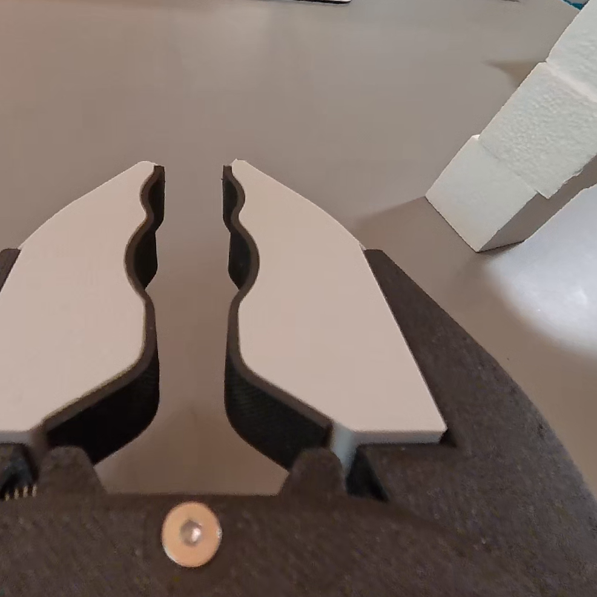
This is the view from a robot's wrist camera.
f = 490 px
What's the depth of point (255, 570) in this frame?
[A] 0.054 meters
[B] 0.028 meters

[A] 0.054 meters

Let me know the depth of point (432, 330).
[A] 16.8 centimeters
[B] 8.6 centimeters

[B] 8.6 centimeters

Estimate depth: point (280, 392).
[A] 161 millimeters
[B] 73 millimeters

[B] 73 millimeters

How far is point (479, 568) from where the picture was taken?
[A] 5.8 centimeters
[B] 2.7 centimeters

[A] 5.8 centimeters

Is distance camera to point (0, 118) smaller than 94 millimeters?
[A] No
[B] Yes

[A] No

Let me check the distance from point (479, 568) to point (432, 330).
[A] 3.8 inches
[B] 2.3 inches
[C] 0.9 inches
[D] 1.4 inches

[D] 1.4 inches

